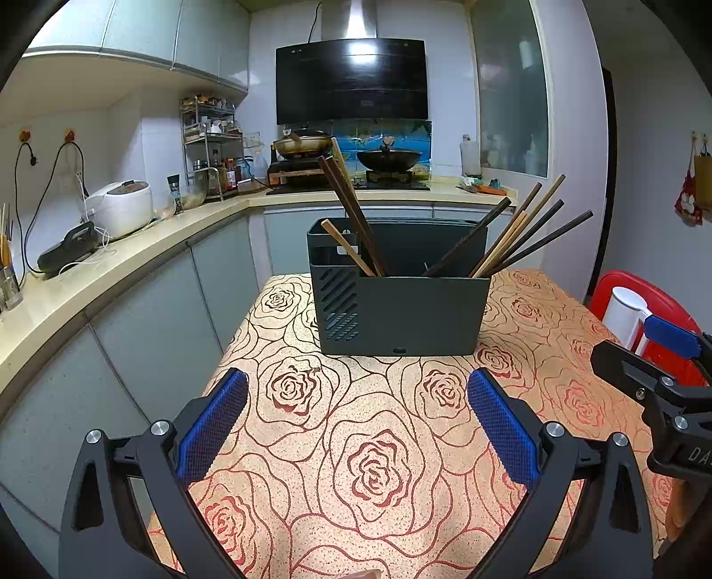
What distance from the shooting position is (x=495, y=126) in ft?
3.606

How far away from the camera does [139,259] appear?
504 millimetres

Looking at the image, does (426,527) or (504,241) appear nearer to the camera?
(426,527)

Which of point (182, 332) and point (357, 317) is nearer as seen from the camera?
point (357, 317)

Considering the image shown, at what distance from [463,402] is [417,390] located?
2.18 inches

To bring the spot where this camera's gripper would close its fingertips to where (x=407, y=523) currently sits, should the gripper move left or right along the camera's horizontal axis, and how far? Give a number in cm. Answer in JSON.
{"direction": "right", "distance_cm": 4.2}

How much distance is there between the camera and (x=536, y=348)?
1.098 feet

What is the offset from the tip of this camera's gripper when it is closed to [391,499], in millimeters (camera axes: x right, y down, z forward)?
(31, 135, 51)

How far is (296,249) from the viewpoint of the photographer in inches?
47.09

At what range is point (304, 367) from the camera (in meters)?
0.338

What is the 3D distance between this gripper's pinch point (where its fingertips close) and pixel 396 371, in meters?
0.209

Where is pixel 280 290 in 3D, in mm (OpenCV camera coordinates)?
(-150, -11, 534)

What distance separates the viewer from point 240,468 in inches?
8.05

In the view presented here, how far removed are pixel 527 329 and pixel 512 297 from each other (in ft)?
0.360

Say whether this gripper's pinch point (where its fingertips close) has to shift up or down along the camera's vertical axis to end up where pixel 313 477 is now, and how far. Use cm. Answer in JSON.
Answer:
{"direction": "down", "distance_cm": 12.7}

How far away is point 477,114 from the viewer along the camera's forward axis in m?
1.268

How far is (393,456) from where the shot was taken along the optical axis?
0.724 feet

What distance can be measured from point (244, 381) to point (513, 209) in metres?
1.261

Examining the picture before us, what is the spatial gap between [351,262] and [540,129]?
1.002 m

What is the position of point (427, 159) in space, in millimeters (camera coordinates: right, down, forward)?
(431, -810, 1451)

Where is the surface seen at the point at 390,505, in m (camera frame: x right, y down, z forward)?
(0.029, 0.173, 0.177)

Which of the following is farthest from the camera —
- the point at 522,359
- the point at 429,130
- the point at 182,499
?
the point at 429,130

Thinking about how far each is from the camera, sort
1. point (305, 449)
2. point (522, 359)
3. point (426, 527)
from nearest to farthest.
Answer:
point (426, 527) → point (305, 449) → point (522, 359)

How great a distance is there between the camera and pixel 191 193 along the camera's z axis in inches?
45.12

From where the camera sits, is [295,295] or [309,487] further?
[295,295]

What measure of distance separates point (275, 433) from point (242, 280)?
3.223 ft

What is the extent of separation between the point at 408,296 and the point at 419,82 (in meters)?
1.459
